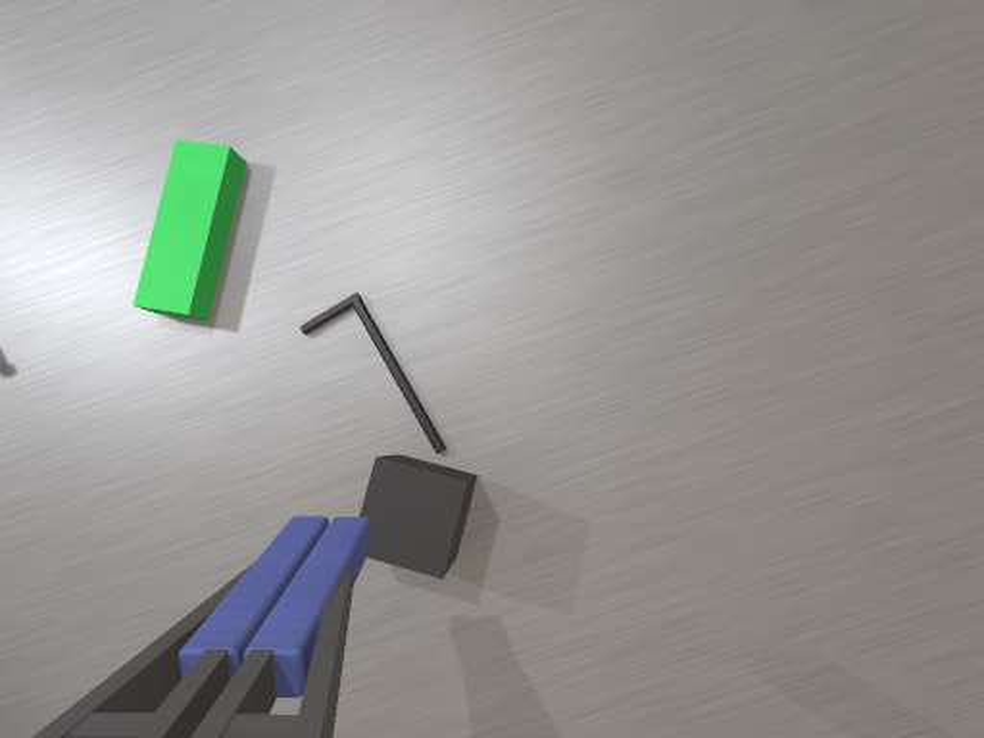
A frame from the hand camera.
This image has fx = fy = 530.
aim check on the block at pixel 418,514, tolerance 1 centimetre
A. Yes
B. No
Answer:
B. No
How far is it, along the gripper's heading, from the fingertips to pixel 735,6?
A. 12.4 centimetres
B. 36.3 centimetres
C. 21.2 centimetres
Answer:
A. 12.4 centimetres
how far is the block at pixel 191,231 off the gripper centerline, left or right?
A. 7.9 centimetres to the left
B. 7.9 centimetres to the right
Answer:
A. 7.9 centimetres to the left
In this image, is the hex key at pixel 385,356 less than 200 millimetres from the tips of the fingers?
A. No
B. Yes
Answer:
B. Yes
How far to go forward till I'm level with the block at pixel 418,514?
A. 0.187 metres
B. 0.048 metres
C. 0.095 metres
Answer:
B. 0.048 metres
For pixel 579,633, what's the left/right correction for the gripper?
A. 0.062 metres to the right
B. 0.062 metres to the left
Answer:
A. 0.062 metres to the right
